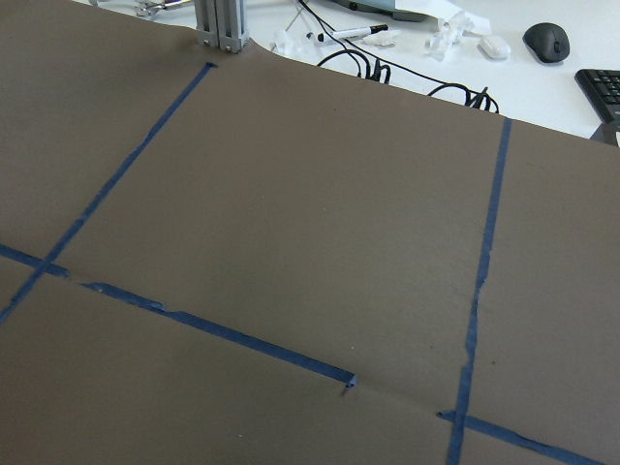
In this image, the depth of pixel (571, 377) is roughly 38.9 centimeters.
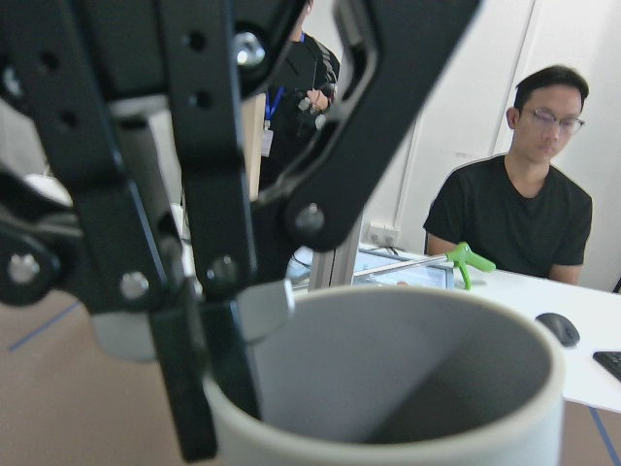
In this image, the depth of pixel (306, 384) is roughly 14.6 centimeters.
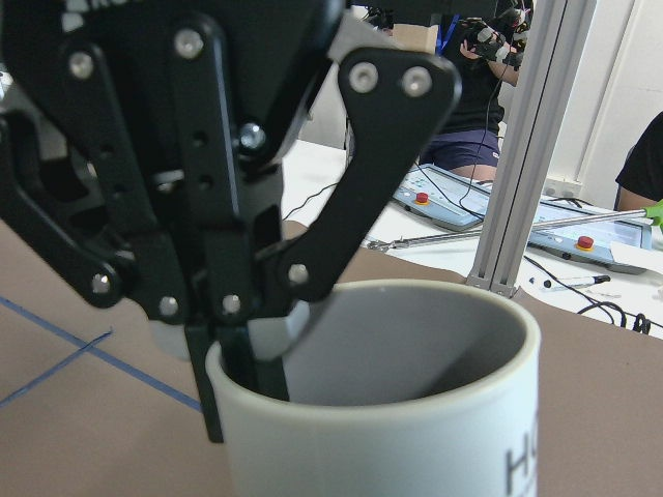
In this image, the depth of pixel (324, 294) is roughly 11.1 centimeters.
